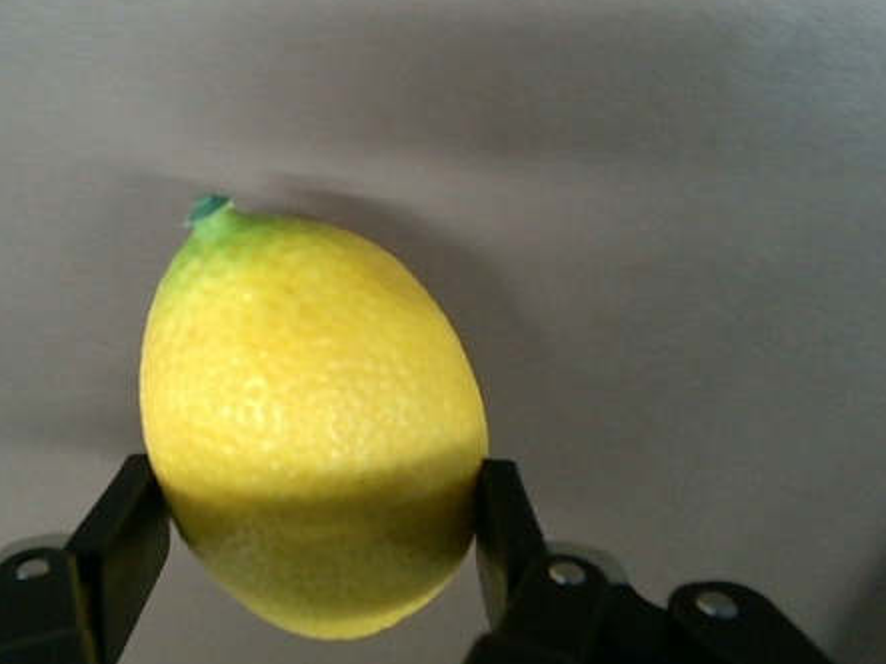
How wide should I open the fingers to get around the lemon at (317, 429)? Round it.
6 cm.
